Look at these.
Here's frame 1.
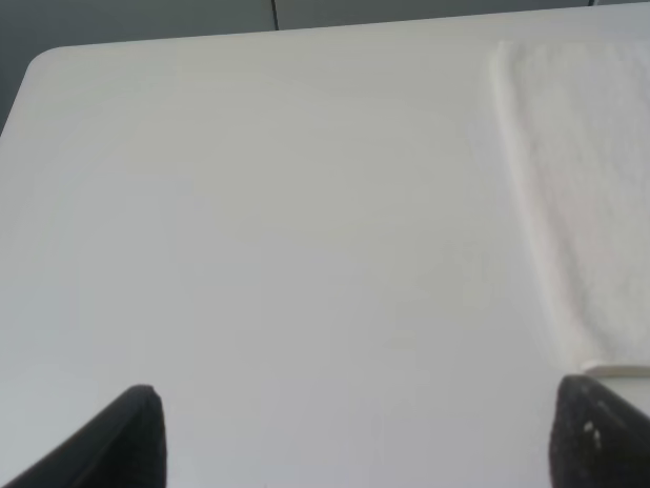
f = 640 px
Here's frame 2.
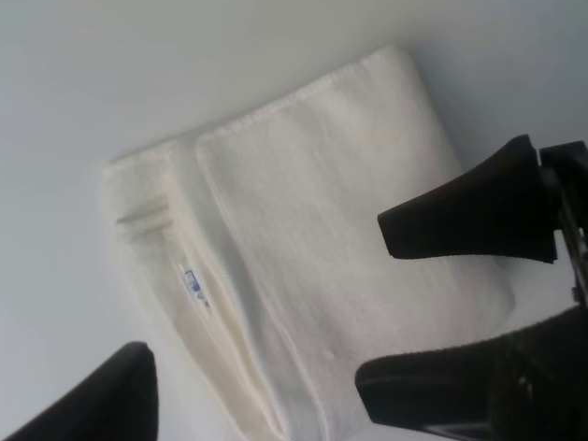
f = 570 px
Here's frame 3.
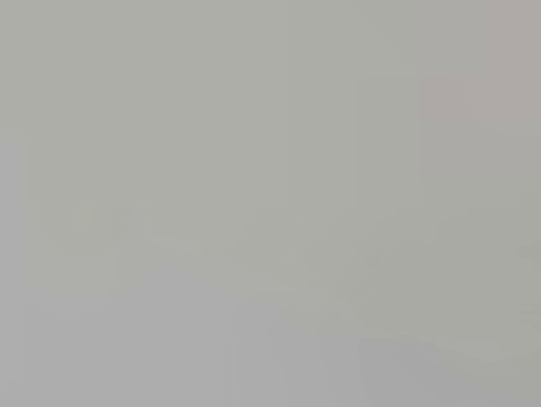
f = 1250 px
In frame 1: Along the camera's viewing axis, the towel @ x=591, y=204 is 0.470 metres out.
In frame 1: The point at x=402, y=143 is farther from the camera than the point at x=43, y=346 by 0.111 metres.
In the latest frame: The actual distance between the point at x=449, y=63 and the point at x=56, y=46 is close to 0.164 metres.
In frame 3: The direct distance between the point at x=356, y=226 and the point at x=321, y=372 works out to 0.064 metres.
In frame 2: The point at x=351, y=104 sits 0.306 metres from the camera.
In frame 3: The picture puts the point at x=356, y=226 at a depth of 0.464 metres.
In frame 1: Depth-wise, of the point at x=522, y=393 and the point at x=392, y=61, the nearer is the point at x=522, y=393.
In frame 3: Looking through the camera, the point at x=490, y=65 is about 0.513 metres away.
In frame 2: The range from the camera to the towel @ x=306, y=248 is 0.294 metres.
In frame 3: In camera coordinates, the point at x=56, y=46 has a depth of 0.528 metres.
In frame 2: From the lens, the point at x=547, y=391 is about 0.096 metres away.
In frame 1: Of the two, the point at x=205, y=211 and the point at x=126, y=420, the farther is the point at x=205, y=211.
